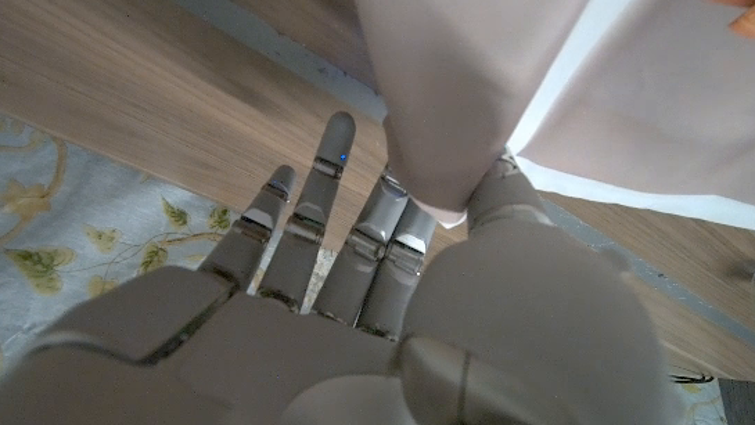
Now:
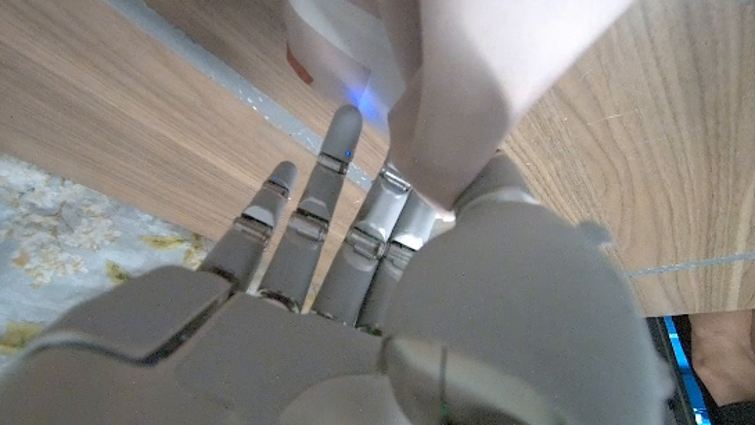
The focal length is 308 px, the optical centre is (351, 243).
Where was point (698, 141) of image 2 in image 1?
out of view
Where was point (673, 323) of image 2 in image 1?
out of view
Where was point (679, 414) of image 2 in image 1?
out of view
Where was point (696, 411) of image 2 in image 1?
out of view
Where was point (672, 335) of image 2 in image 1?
out of view
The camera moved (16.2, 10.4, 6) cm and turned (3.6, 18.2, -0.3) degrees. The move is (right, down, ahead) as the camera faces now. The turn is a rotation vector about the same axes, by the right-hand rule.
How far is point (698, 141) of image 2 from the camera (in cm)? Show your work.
Match in image 1: out of view, so can't triangulate
Depth by eye: about 22.3 cm
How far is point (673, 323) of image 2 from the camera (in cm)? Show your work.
Match in image 1: out of view, so can't triangulate
Depth by eye: about 140.0 cm
